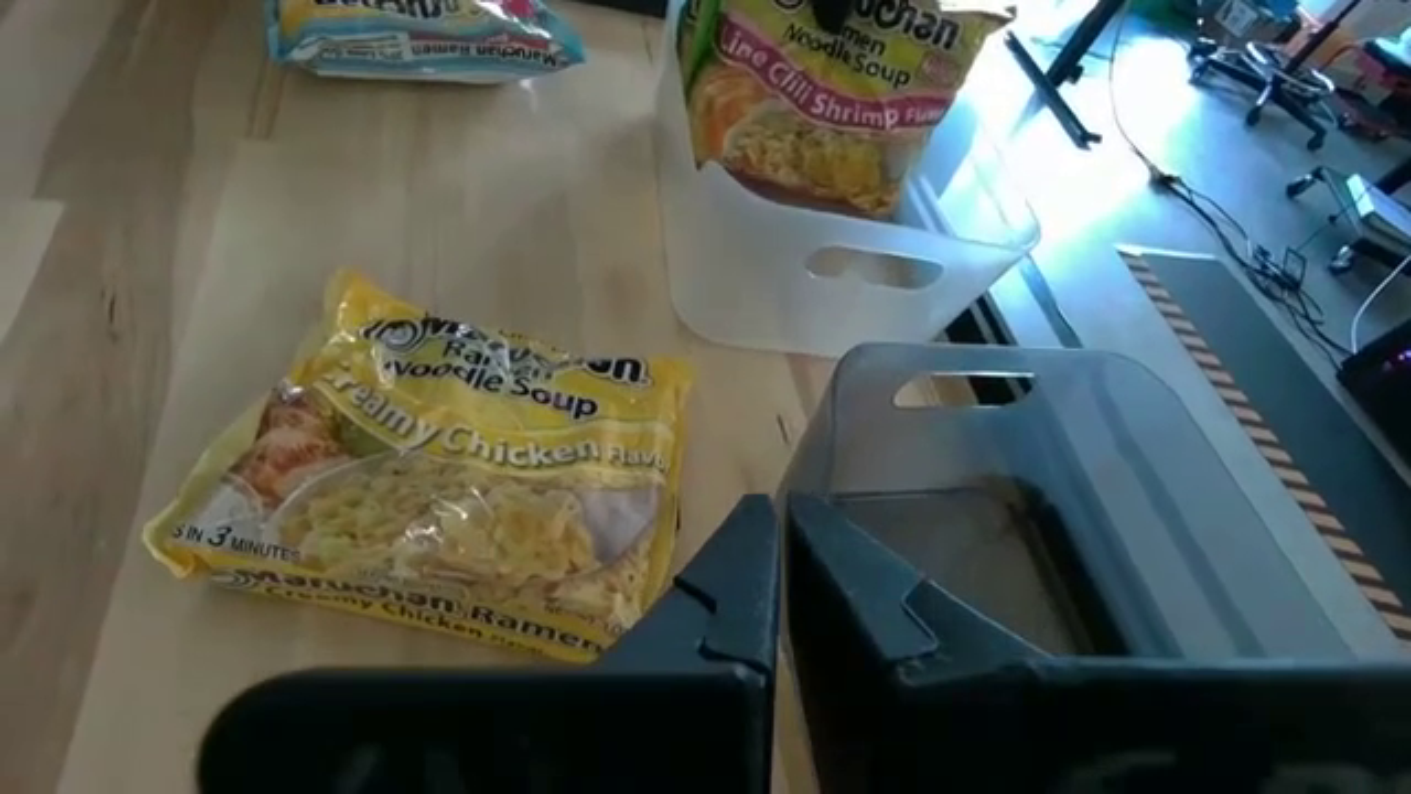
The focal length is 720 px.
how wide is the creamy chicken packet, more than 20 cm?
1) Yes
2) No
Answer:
2) No
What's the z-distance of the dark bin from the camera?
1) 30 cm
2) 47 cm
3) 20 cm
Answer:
1) 30 cm
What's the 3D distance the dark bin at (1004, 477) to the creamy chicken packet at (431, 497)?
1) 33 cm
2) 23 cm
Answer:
2) 23 cm
